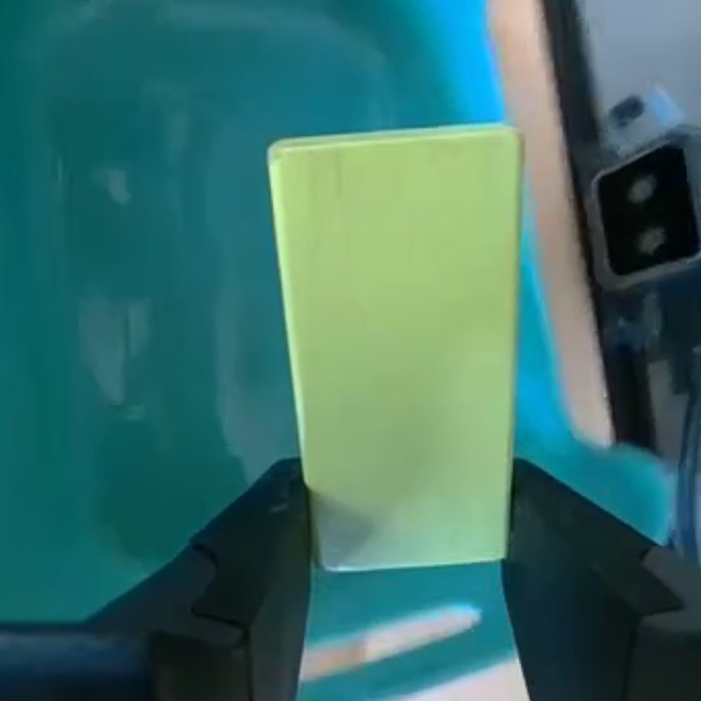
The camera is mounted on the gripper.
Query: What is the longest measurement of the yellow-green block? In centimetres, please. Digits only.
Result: 6.1
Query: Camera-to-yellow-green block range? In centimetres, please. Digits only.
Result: 8.7
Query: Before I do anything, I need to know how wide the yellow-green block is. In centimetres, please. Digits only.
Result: 2.9
